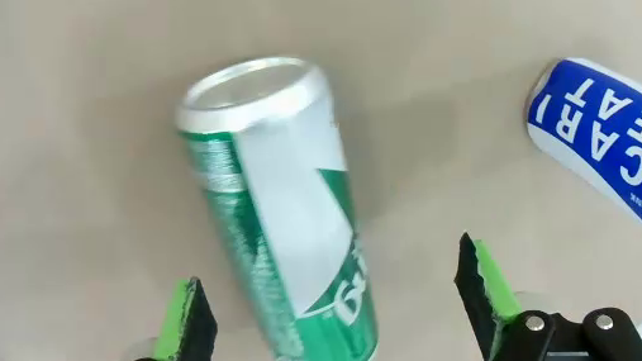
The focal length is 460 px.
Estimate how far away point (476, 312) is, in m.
0.122
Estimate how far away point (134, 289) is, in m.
0.198
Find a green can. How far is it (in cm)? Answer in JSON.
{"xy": [285, 215], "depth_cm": 14.1}
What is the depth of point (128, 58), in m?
0.159
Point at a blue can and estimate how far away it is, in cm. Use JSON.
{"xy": [626, 164], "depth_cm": 14.3}
